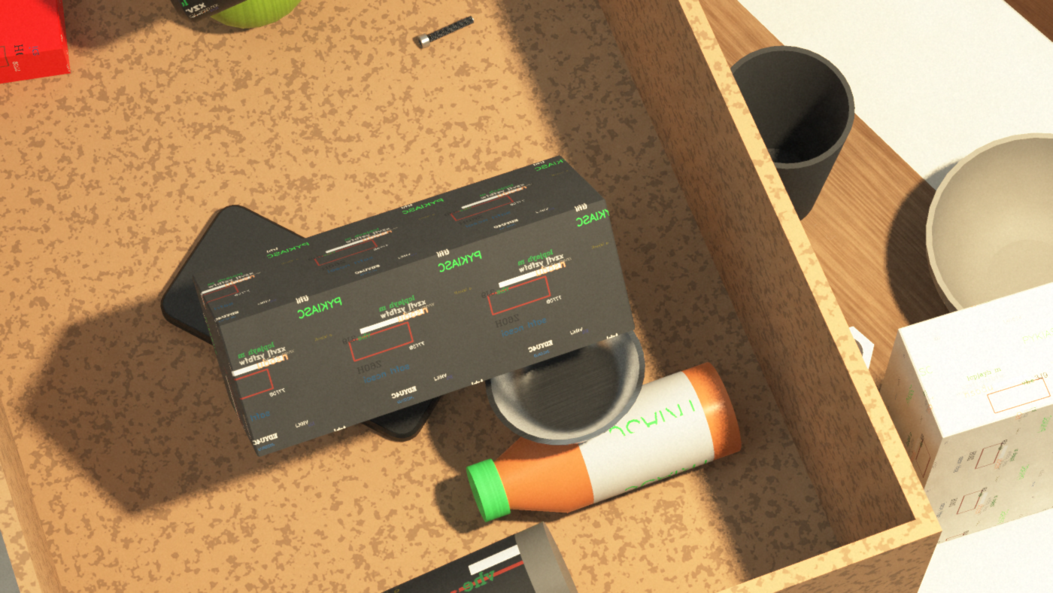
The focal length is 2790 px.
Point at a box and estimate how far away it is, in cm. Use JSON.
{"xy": [414, 303], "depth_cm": 133.7}
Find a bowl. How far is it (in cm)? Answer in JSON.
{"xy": [571, 392], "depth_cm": 141.9}
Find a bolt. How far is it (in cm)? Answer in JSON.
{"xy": [444, 31], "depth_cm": 155.3}
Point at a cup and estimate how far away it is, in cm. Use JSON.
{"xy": [797, 115], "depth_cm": 149.4}
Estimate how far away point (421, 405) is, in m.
1.460
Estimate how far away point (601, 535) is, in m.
1.439
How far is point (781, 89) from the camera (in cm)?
147.8
